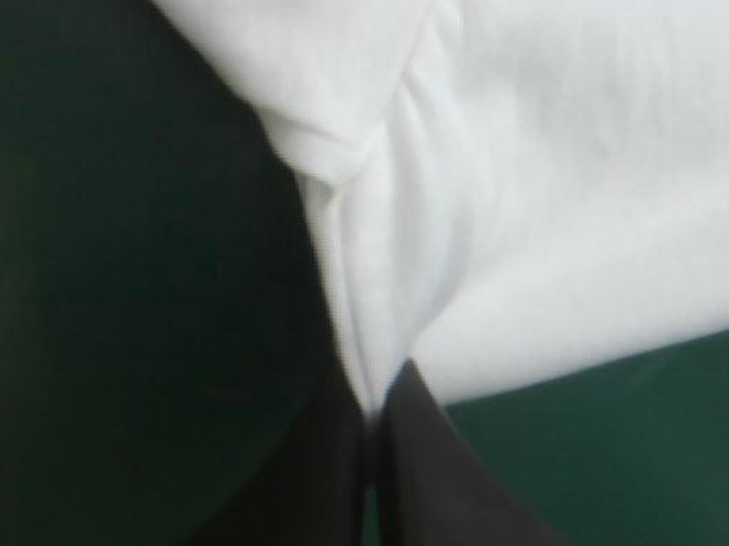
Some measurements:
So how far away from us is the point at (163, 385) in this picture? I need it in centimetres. 14.4
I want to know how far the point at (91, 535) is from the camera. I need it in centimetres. 14.9
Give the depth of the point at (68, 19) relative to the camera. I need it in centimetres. 12.5
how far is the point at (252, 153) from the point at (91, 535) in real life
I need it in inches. 3.4
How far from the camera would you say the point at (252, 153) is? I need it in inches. 5.3
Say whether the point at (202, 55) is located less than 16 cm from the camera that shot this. yep
